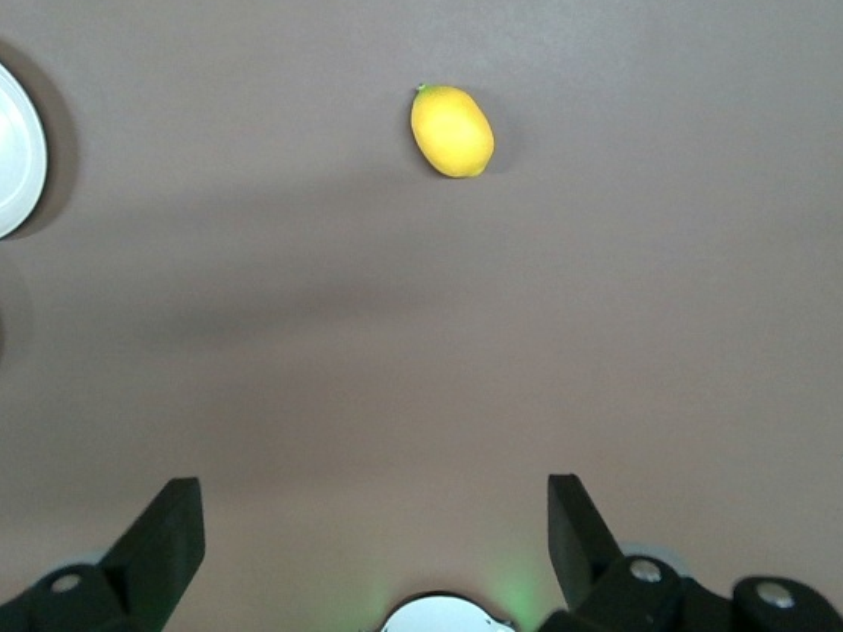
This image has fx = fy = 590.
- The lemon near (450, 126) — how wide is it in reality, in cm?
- Around 6.7 centimeters
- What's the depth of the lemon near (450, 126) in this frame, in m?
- Around 0.500 meters
